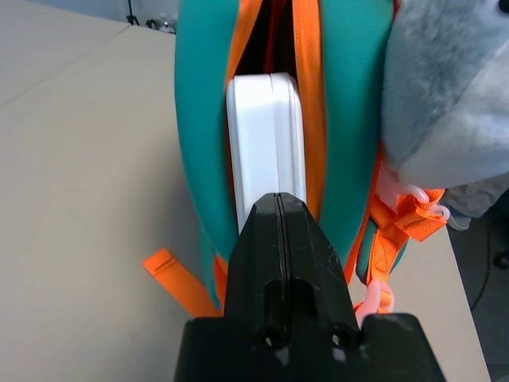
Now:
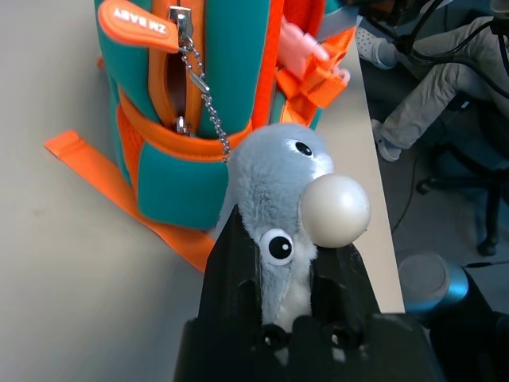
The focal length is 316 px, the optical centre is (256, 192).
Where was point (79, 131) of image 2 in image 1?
[170, 247]
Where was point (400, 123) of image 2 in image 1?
[467, 191]
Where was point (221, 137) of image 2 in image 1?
hidden
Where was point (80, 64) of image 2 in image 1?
[171, 178]
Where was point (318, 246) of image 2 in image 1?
moved
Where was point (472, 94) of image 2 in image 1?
out of view
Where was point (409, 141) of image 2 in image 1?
[479, 209]
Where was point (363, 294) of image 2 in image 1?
on the gripper
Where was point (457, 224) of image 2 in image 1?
out of view
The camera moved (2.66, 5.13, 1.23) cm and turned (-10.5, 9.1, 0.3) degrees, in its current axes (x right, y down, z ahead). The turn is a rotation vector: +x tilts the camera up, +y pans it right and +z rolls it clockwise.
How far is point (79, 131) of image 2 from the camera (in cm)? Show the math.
Same point in image 1: (170, 247)
Lens distortion: small
Corrected for the turn = (170, 247) rotated by (10.5, -9.1, -0.3) degrees = (115, 190)
Parallax in y = 190 - 131 = 59 px
Pixels from centre = 190 - 192 = -2 px
Depth = (focal length × move down - pixels from centre × move ahead) / parallax = (316 × 5.13 - (-2) × 1.23) / 59 = (1621.08 - (-2.46)) / 59 = 1623.54 / 59 = 27.5 cm
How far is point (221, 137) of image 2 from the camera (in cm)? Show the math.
Same point in image 1: hidden, so can't triangulate
Estimated depth ≈ 16.3 cm
